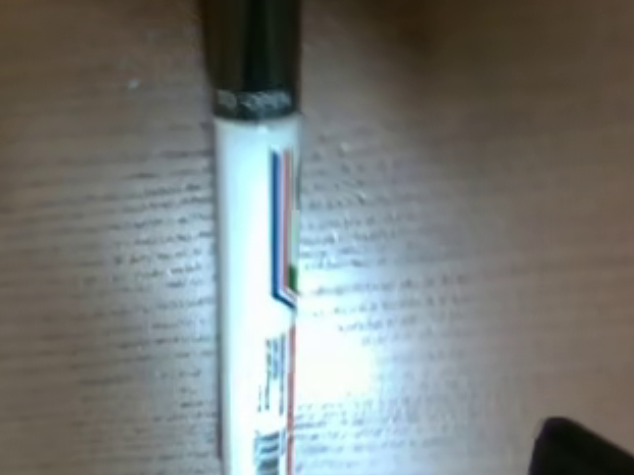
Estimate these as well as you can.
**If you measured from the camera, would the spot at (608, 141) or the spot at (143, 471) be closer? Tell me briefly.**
Closer: the spot at (608, 141)

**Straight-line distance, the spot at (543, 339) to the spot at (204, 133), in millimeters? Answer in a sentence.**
It comes to 85 mm.

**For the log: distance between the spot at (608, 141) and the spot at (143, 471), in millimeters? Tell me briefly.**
Around 122 mm.

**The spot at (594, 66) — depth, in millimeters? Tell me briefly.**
Looks like 124 mm.

